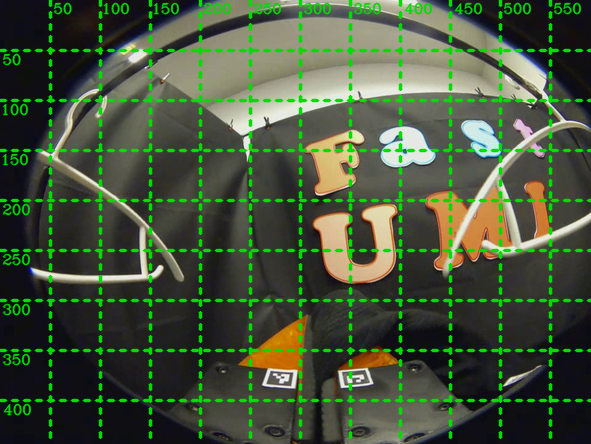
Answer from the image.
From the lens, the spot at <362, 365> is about 0.06 metres away.
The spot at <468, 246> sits 0.44 metres from the camera.
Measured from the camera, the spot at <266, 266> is 0.84 metres away.
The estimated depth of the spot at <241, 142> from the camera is 1.08 metres.
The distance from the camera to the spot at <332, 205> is 0.74 metres.
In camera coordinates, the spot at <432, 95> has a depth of 0.64 metres.
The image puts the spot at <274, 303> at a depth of 0.79 metres.
